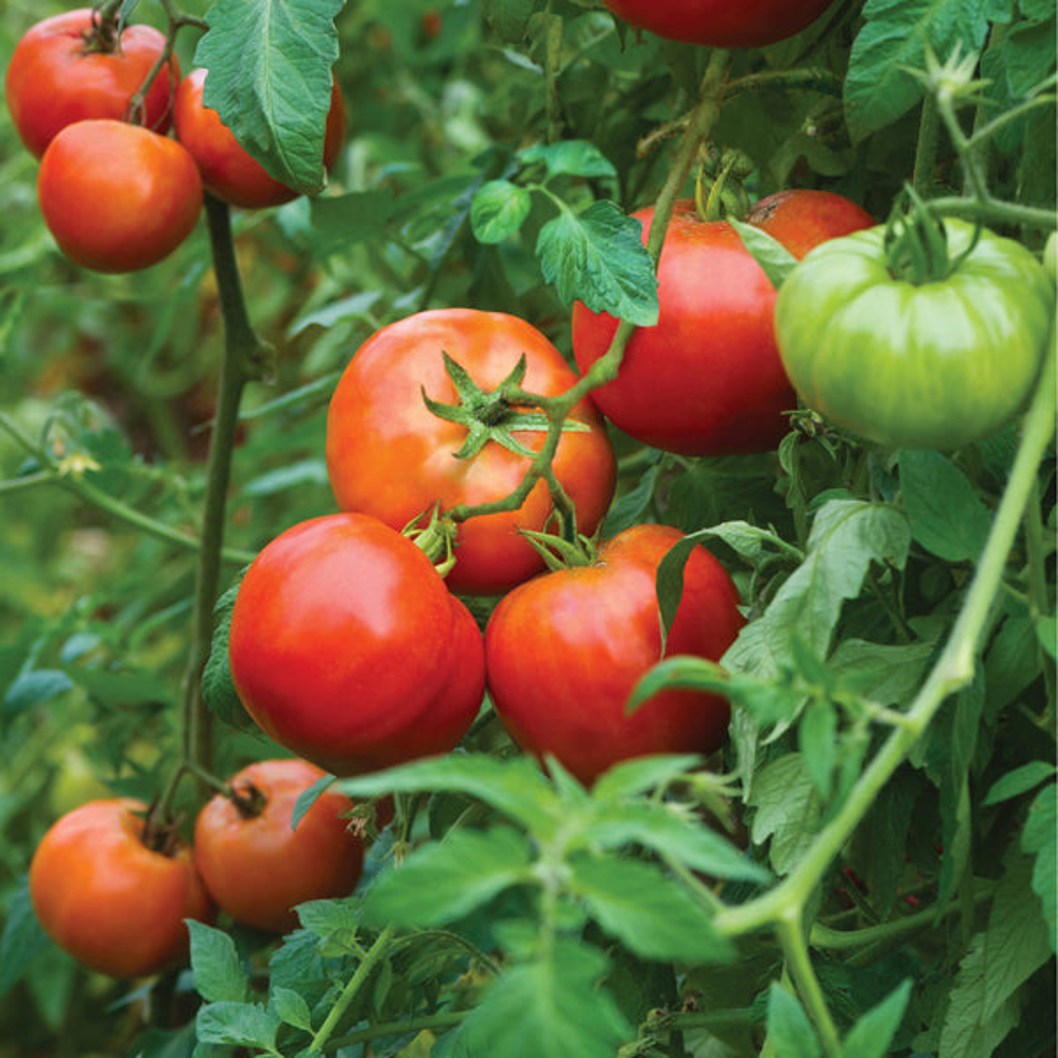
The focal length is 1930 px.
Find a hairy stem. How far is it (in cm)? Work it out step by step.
Position in the image: (933, 686)
Edges: (774, 924), (1050, 342)
Apparent size = √((1050 − 774)² + (924 − 342)²) = 644 px
Actual size ≈ 15.9 cm
Distance = focal length × actual size ÷ apparent size = 1930 × 15.9 ÷ 644 = 47.7 cm
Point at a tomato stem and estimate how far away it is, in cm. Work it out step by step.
Position in the image: (216, 480)
Edges: (200, 792), (226, 205)
Apparent size = √((226 − 200)² + (792 − 205)²) = 588 px
Actual size ≈ 26.5 cm
Distance = focal length × actual size ÷ apparent size = 1930 × 26.5 ÷ 588 = 87.0 cm
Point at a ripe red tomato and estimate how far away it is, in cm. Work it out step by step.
Position in the image: (711, 332)
Edges: (644, 441), (796, 191)
Apparent size = √((796 − 644)² + (441 − 191)²) = 293 px
Actual size ≈ 9.7 cm
Distance = focal length × actual size ÷ apparent size = 1930 × 9.7 ÷ 293 = 63.9 cm
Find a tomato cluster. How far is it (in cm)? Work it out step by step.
Position in the image: (126, 141)
Edges: (13, 60), (274, 205)
Apparent size = √((274 − 13)² + (205 − 60)²) = 299 px
Actual size ≈ 11.9 cm
Distance = focal length × actual size ÷ apparent size = 1930 × 11.9 ÷ 299 = 76.8 cm
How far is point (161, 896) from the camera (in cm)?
83.8
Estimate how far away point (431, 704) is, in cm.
62.0
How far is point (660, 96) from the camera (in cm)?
85.5
